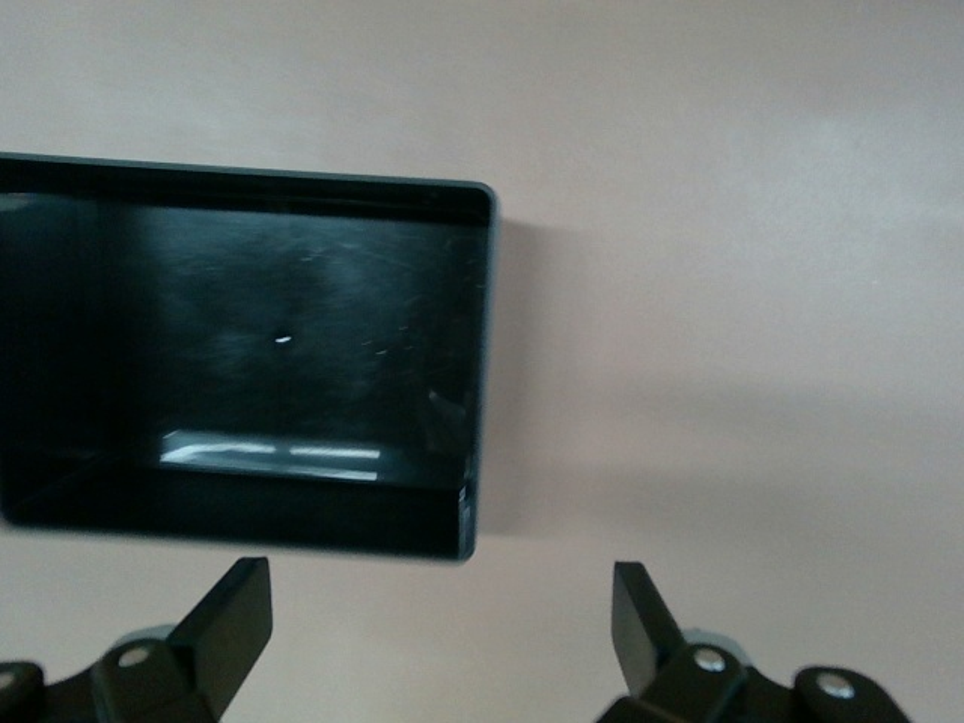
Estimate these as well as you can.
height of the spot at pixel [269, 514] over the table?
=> Its height is 0.060 m.
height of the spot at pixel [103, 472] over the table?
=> Its height is 0.018 m.
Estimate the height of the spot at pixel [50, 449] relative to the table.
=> It's 0.053 m up.
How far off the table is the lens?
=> The camera is at 0.450 m.
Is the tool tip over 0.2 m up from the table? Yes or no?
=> Yes.
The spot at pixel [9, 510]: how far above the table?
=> It's 0.090 m up.
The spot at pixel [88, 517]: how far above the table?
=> Its height is 0.082 m.
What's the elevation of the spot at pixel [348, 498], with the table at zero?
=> Its height is 0.027 m.
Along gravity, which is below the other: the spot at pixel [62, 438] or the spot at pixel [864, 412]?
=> The spot at pixel [864, 412] is lower.
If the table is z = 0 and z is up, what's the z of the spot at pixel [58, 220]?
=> It's 0.025 m up.
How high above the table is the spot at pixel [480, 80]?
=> It's 0.000 m up.
